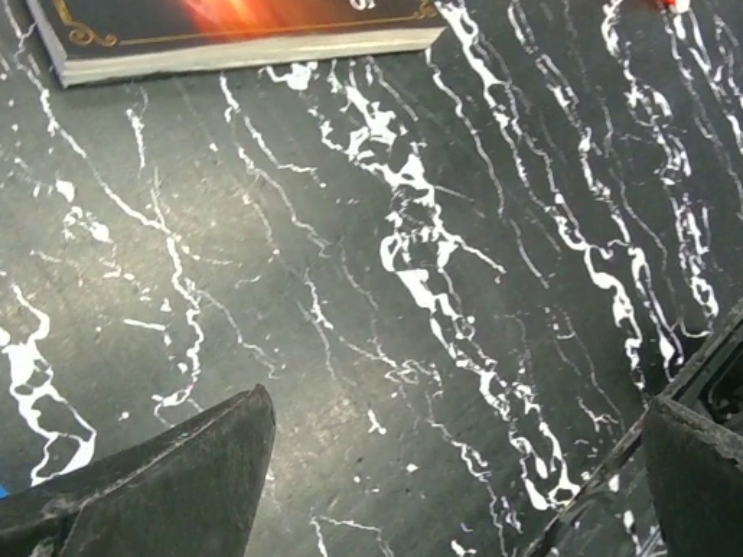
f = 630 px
The along-axis distance from the fingertips to the dark book at [127, 26] works out to 195 mm.
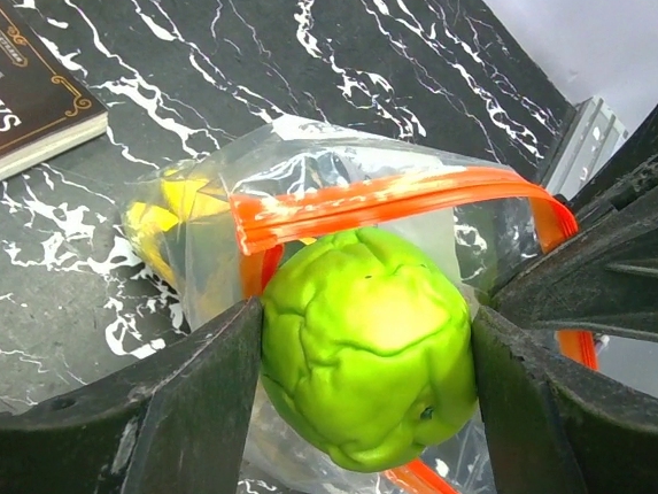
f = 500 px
The along-axis distance from the fingertips to the bag at [400, 191] works out to 10 mm.
